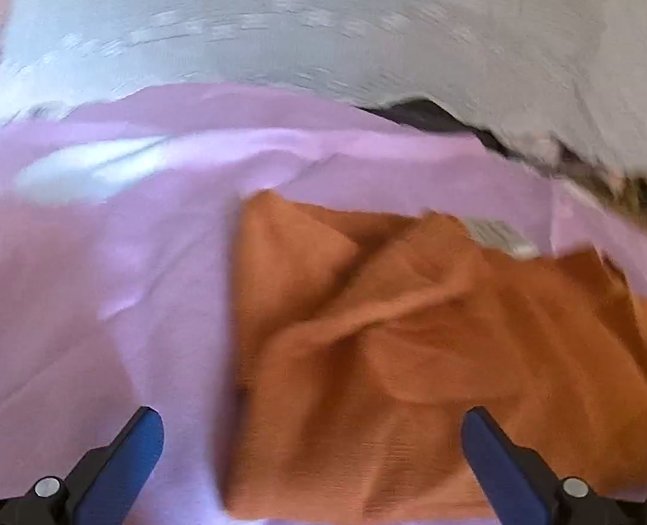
Query: Guess how far the spot at (x=454, y=248) is from the lens. Roughly is fine. Say it as you would aloud.
Result: Twenty-one centimetres.
Query: Estimate, in the real 3D scene, the distance from the spot at (x=569, y=465) to the spot at (x=418, y=369). Roughly is fine. Say it as you would aloud.
Result: Nine centimetres.
Query: what is distance of the spot at (x=428, y=424) to the camera
Roughly is fine. Say it as you would aloud.
Result: Thirteen centimetres.
Query: I want to know how far the spot at (x=513, y=148) is from the camera. Roughly is fine. Say it as you would aloud.
Result: Fifty-three centimetres.
Query: Which is further into the scene, the spot at (x=418, y=369) or the spot at (x=457, y=493)?
Result: The spot at (x=418, y=369).
Query: What's the z-distance of the spot at (x=380, y=329) from the camera? Roughly is fine. Say it as you would aloud.
Result: Sixteen centimetres.
Query: What's the distance from my viewpoint to the spot at (x=569, y=465)? Roughly is fine. Say it as you would aloud.
Result: Twelve centimetres.
